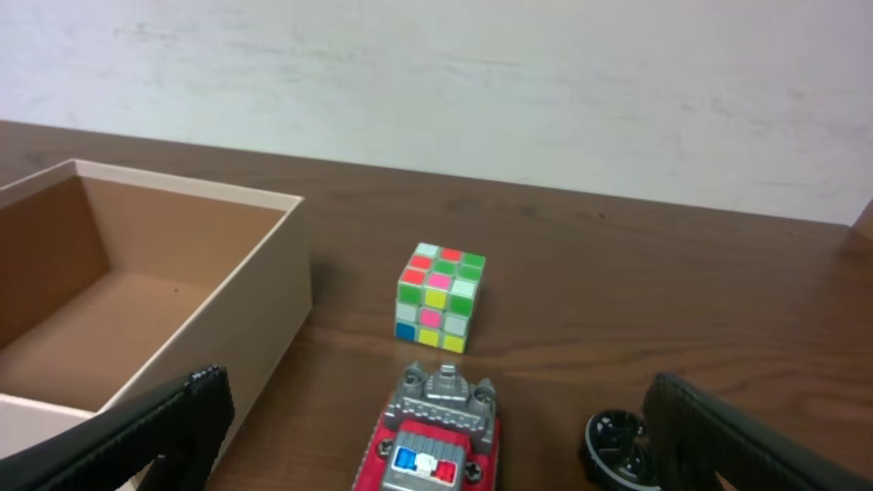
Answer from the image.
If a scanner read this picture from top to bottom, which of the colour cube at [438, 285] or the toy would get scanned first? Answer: the colour cube
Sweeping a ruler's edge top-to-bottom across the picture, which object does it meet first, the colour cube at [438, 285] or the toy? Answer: the colour cube
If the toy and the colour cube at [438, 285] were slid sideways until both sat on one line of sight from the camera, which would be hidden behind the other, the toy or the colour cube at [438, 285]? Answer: the colour cube
